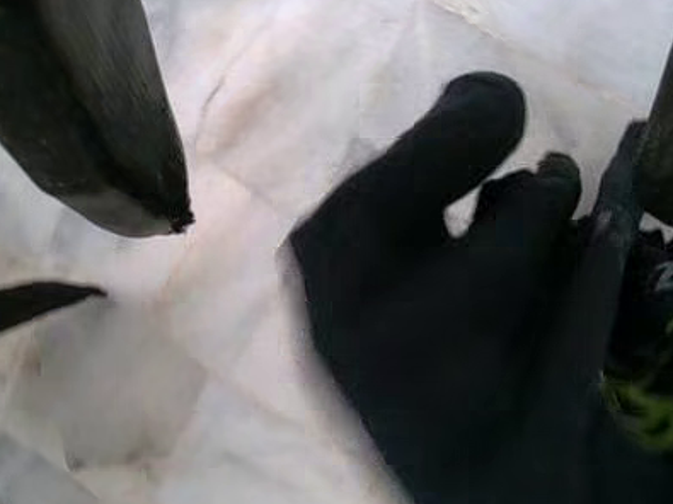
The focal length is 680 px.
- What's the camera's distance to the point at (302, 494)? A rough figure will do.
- 0.96 meters, roughly.
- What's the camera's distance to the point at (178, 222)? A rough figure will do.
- 0.10 meters, roughly.
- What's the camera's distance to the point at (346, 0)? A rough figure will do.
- 0.86 meters, roughly.
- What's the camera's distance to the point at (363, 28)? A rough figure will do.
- 0.86 meters, roughly.
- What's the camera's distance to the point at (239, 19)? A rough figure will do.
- 0.92 meters, roughly.
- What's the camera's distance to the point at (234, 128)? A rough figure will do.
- 0.94 meters, roughly.
